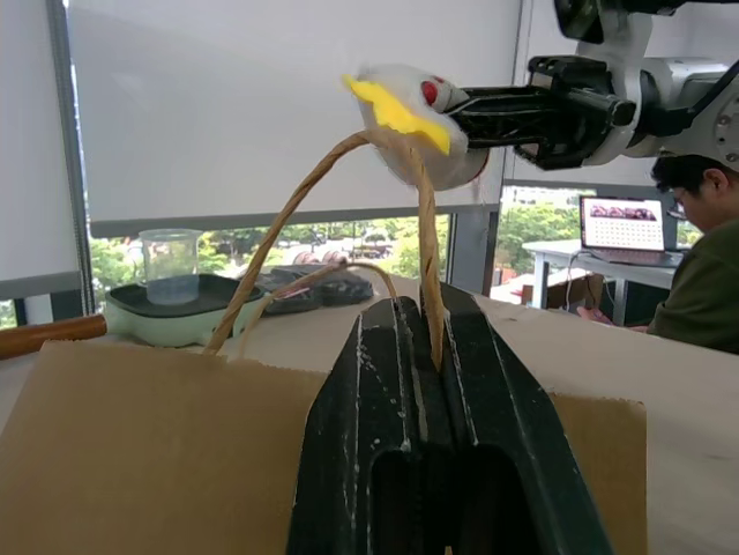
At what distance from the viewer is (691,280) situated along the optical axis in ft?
2.928

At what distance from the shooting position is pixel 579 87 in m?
0.250

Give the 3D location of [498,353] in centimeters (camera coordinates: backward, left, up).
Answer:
(-6.8, -1.9, -1.1)

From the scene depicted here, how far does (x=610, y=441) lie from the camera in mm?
94

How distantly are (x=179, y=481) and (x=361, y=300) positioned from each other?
628 millimetres

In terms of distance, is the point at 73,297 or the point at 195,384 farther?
the point at 73,297

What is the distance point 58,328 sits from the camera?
51.5cm

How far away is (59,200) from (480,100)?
0.694 m

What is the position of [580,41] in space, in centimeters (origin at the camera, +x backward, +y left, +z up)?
(-26.8, -12.5, 14.1)

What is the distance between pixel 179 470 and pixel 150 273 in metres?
0.570

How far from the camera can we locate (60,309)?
0.738 m

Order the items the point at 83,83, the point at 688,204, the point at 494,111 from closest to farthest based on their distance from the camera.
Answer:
the point at 494,111 → the point at 83,83 → the point at 688,204

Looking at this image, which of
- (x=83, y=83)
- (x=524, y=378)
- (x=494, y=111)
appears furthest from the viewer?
(x=83, y=83)

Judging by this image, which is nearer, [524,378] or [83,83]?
[524,378]

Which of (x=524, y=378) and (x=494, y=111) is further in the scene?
(x=494, y=111)

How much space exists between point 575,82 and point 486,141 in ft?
0.213

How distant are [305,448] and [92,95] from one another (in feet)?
2.734

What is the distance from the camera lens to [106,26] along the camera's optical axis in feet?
2.301

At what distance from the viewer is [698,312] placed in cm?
87.5

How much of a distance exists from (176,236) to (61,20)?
36.0 cm

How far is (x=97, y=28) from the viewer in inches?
27.32

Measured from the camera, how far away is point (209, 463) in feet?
0.351

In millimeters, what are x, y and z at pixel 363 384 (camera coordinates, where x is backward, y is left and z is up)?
(-63, 1, -15)
